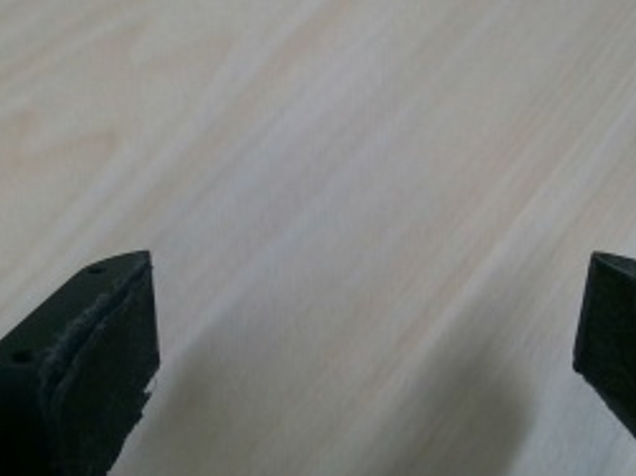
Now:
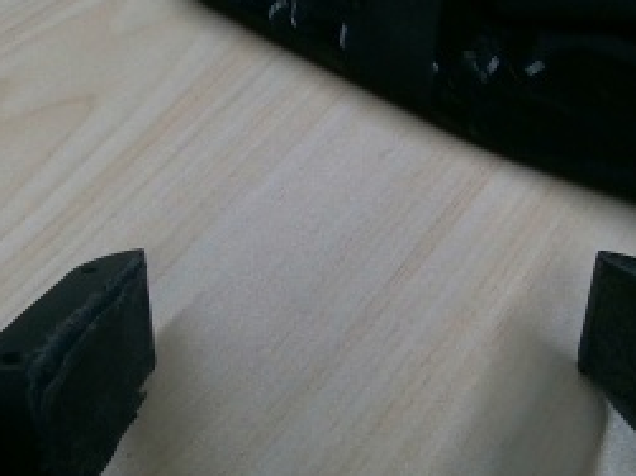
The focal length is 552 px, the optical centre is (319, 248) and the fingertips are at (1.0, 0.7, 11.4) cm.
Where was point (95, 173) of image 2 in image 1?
[118, 217]
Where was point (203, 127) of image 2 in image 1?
[224, 171]
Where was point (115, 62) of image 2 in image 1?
[135, 95]
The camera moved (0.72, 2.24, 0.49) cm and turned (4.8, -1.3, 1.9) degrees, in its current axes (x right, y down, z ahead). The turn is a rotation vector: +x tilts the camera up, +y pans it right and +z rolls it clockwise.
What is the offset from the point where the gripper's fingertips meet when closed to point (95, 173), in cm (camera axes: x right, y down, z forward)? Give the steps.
Same point in image 1: (118, 217)
Lens distortion: small
With the camera's turn undone = (118, 217) rotated by (-4.8, 1.3, -1.9) degrees = (132, 270)
Shift in y = 270 - 173 = 97 px
Pixels from centre = 270 - 248 = 22 px
Depth = (focal length × move down - pixels from centre × move ahead) / shift = (552 × 2.24 - 22 × 0.49) / 97 = (1236.48 - 10.78) / 97 = 1225.7 / 97 = 12.6 cm
Right of the camera = (x - centre x) × depth / focal length = (95 - 319) × 12.6 / 552 = -5.1 cm
Down from the camera = (y - centre y) × depth / focal length = (173 - 248) × 12.6 / 552 = -1.7 cm
From the fingertips = (right, down, depth) - fingertips = (-5.1, -1.7, 12.6) - (1.0, 0.7, 11.4) = (-6.1, -2.4, 1.2) cm
Between the fingers? no
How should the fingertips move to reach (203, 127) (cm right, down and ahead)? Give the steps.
Same point in image 1: (224, 171)
Lens distortion: small
With the camera's turn undone = (224, 171) rotated by (-4.8, 1.3, -1.9) degrees = (236, 221)
Shift in y = 221 - 127 = 94 px
Pixels from centre = 221 - 248 = -27 px
Depth = (focal length × move down - pixels from centre × move ahead) / shift = (552 × 2.24 - (-27) × 0.49) / 94 = (1236.48 - (-13.23)) / 94 = 1249.71 / 94 = 13.3 cm
Right of the camera = (x - centre x) × depth / focal length = (203 - 319) × 13.3 / 552 = -2.8 cm
Down from the camera = (y - centre y) × depth / focal length = (127 - 248) × 13.3 / 552 = -2.9 cm
From the fingertips = (right, down, depth) - fingertips = (-2.8, -2.9, 13.3) - (1.0, 0.7, 11.4) = (-3.8, -3.6, 1.9) cm
Between the fingers? no
